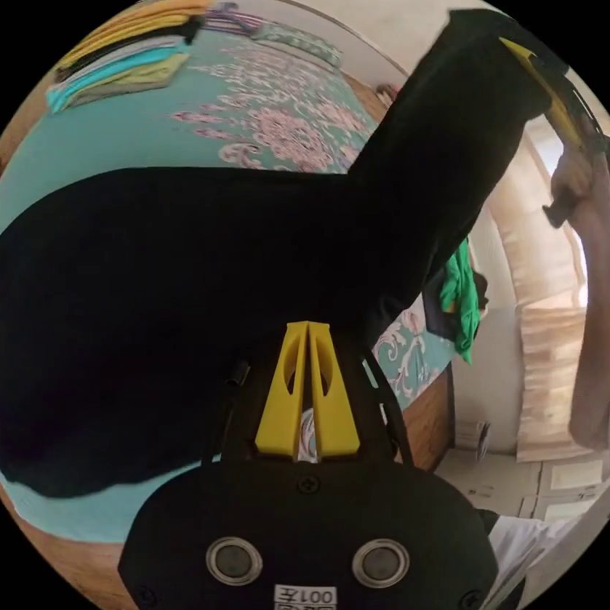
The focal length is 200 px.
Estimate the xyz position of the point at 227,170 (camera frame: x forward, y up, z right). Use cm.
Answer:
(23.1, 18.0, -10.3)

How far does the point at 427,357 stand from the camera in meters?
0.40

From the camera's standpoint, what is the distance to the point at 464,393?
1.43 m

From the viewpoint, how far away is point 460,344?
46.2cm

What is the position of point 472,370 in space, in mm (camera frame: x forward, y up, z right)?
(1381, -546, 1491)

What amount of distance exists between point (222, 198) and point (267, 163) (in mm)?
120

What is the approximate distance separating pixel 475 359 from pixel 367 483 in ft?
6.57

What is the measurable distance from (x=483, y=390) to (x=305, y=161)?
2.05 metres

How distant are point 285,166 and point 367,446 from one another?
0.37 metres

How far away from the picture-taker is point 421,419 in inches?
48.91

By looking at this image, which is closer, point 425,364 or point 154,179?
point 154,179

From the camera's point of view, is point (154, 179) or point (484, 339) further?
point (484, 339)

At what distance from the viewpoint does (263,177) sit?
10.15 inches

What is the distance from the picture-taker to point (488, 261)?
3.408 feet

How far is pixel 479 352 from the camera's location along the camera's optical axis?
4.318 feet

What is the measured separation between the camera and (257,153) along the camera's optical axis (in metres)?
0.27

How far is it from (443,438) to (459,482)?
0.52 metres

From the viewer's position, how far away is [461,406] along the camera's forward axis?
144.6cm

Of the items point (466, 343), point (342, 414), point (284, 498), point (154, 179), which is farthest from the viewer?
point (466, 343)

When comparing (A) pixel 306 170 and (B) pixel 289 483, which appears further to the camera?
(A) pixel 306 170

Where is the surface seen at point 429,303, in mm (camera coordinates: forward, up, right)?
(446, 9, 304)

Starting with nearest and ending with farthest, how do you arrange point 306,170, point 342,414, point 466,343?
point 342,414 < point 306,170 < point 466,343

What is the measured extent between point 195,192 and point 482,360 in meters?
2.05
